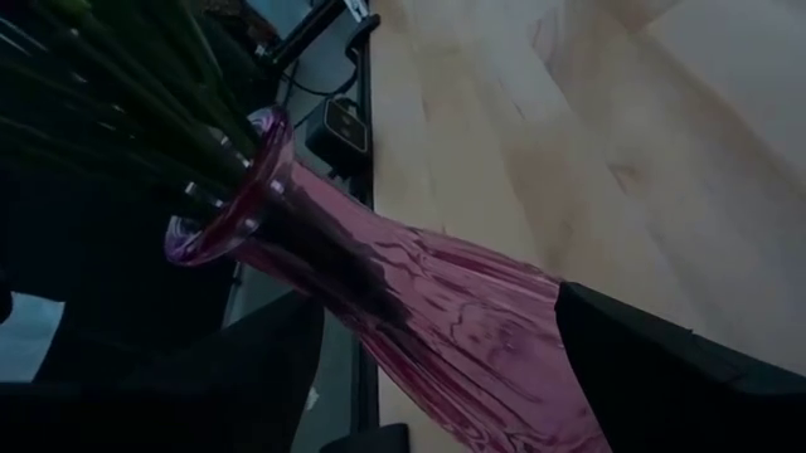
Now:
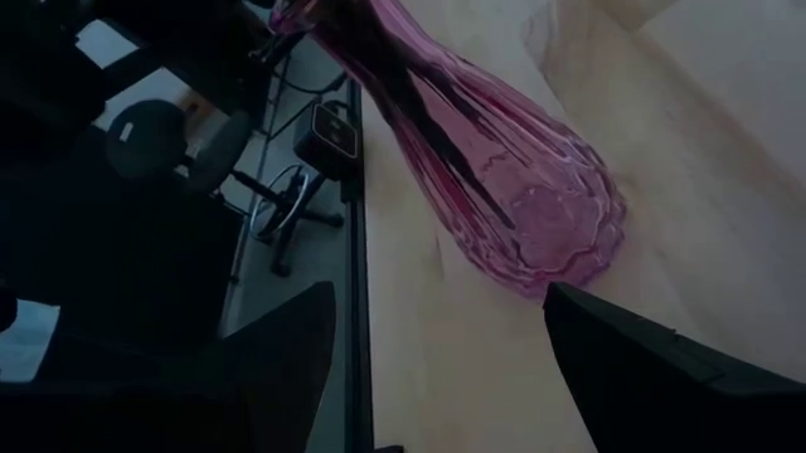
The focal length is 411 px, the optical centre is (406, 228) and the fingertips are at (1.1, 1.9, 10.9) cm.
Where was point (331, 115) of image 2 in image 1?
[342, 111]
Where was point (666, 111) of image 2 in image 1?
[670, 105]
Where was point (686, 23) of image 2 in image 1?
[689, 23]
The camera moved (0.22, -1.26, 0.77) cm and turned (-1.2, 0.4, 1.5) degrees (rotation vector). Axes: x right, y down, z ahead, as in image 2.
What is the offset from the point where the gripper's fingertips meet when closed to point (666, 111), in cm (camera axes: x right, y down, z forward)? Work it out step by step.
In image 1: (670, 105)
Lens distortion: small
With the camera's turn undone = (670, 105) rotated by (1.2, -0.4, -1.5) degrees = (664, 89)
Disparity in y = 89 - 111 = -22 px
Pixels from centre = 89 - 228 = -139 px
Depth = (focal length * move down - pixels from centre * move ahead) / disparity = (411 * (-1.26) - (-139) * 0.77) / (-22) = (-517.86 - (-107.03)) / (-22) = -410.83 / (-22) = 18.7 cm
Right of the camera ≈ 12.0 cm
Down from the camera ≈ -5.4 cm
From the fingertips = (right, down, depth) - fingertips = (12.0, -5.4, 18.7) - (1.1, 1.9, 10.9) = (10.9, -7.3, 7.8) cm
Would the fingertips close on that exact spot? no
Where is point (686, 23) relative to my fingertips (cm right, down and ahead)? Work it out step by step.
In image 1: (689, 23)
Lens distortion: small
With the camera's turn undone = (689, 23) rotated by (1.2, -0.4, -1.5) degrees = (682, 6)
Disparity in y = 6 - 23 = -17 px
Pixels from centre = 6 - 228 = -222 px
Depth = (focal length * move down - pixels from centre * move ahead) / disparity = (411 * (-1.26) - (-222) * 0.77) / (-17) = (-517.86 - (-170.94)) / (-17) = -346.92 / (-17) = 20.4 cm
Right of the camera ≈ 14.1 cm
Down from the camera ≈ -10.3 cm
From the fingertips = (right, down, depth) - fingertips = (14.1, -10.3, 20.4) - (1.1, 1.9, 10.9) = (13.0, -12.2, 9.5) cm
Would the fingertips close on that exact spot? no
